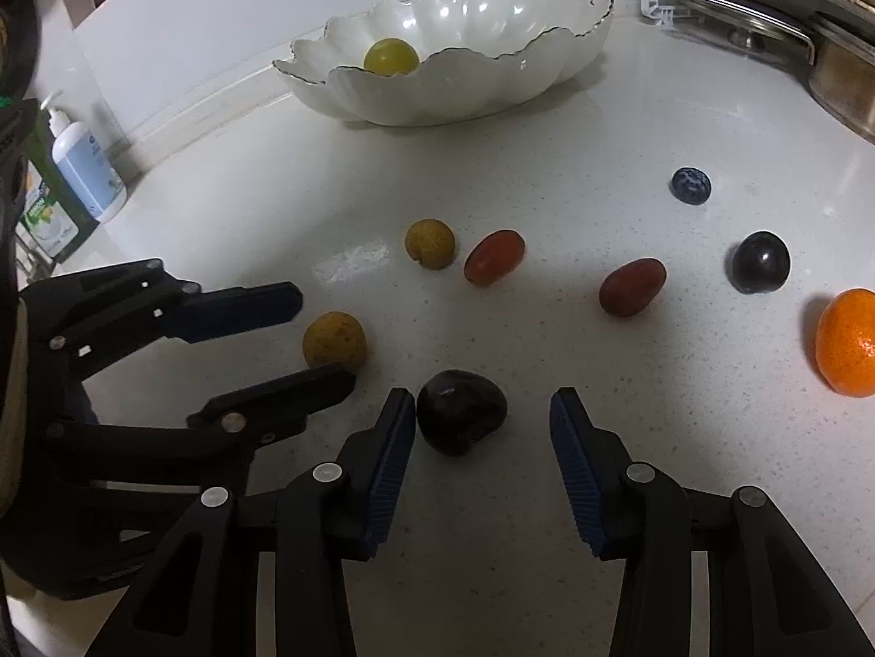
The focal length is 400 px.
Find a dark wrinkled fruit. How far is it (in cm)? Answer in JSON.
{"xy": [461, 412], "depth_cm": 11.7}
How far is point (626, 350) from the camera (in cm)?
14.5
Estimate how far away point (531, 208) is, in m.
0.200
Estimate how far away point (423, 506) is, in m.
0.119
